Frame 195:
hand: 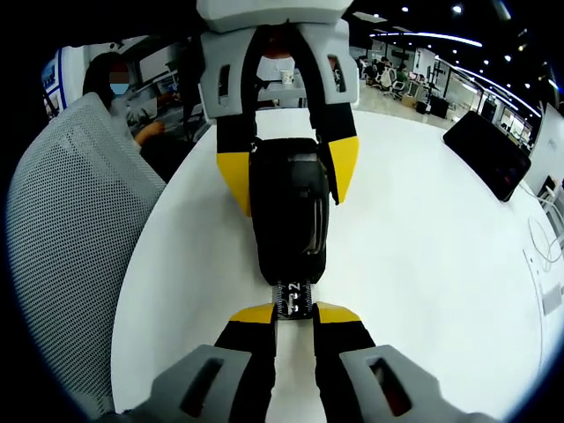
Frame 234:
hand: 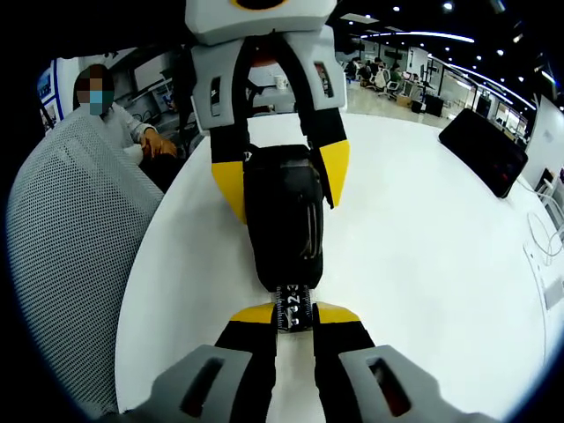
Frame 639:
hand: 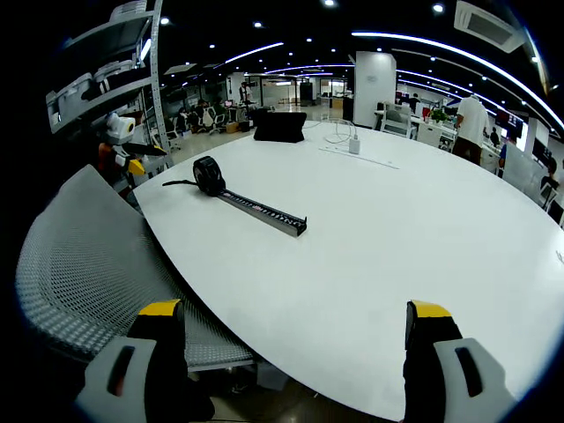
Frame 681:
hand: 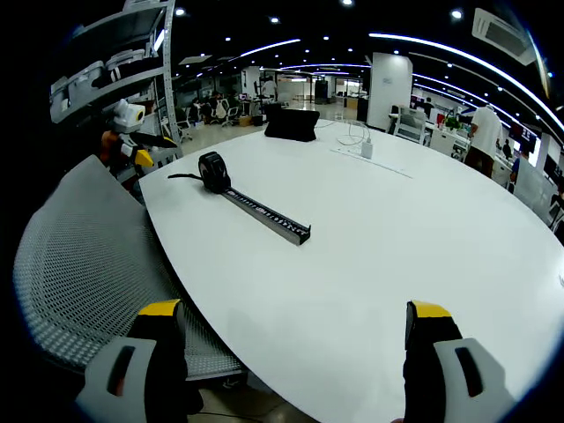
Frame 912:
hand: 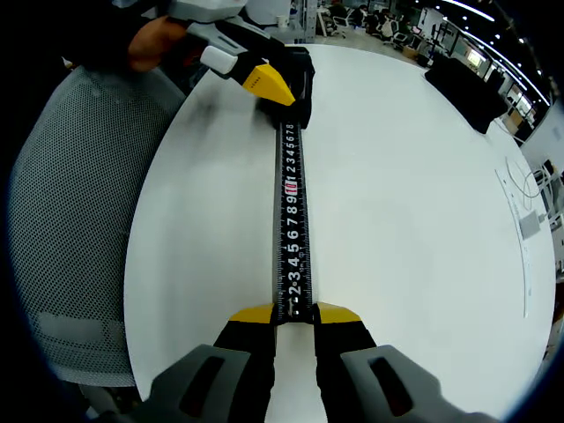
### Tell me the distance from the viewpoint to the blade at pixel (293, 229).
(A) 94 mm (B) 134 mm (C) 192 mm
B

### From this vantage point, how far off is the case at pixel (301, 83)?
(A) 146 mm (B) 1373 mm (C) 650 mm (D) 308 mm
A

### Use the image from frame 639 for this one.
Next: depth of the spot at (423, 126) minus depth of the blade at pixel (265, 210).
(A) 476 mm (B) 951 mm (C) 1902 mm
C

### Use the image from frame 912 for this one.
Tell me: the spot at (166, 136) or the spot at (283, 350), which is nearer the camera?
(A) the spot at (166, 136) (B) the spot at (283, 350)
B

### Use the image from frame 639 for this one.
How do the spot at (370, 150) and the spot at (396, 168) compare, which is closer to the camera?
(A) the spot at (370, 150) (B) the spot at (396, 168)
B

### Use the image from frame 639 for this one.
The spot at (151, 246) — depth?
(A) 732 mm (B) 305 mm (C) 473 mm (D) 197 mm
B

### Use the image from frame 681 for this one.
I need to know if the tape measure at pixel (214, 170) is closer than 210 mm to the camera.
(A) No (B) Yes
A

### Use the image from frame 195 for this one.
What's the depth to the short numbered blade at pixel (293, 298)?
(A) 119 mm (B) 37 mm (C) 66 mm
A

